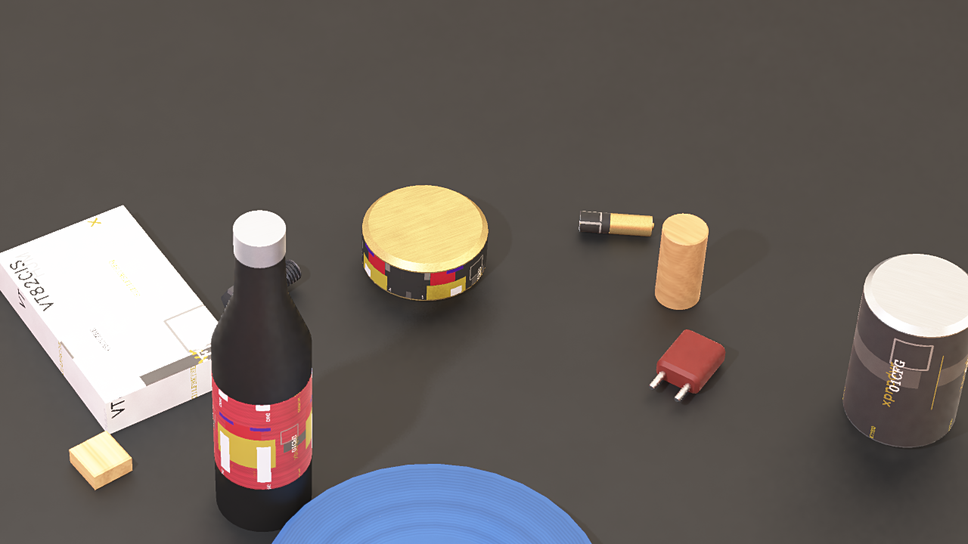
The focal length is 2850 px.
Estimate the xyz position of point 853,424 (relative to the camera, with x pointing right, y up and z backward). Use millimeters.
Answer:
(239, -99, -1848)

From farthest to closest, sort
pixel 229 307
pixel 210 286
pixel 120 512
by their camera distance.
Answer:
pixel 210 286, pixel 120 512, pixel 229 307

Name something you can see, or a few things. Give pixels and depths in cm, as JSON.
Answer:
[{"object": "plug", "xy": [689, 363], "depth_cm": 186.4}, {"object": "battery", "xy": [615, 224], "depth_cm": 196.4}]

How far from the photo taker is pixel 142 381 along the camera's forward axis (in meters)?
1.812

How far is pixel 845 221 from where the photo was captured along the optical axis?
78.46 inches

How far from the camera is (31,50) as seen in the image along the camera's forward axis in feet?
6.849

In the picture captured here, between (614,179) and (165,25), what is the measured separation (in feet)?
1.191

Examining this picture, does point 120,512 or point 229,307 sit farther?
point 120,512

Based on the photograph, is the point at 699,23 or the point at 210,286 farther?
the point at 699,23

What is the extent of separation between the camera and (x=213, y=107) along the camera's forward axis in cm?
205.1

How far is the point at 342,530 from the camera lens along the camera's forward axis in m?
1.757

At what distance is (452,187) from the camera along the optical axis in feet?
6.564

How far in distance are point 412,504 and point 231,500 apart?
113 mm

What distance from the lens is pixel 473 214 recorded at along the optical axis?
76.00 inches

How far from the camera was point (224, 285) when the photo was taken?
6.304ft

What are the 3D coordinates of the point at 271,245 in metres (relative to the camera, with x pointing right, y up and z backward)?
(-0.120, 0.015, -1.619)

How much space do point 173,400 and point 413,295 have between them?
18.3 centimetres

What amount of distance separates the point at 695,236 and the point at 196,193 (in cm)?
35.6
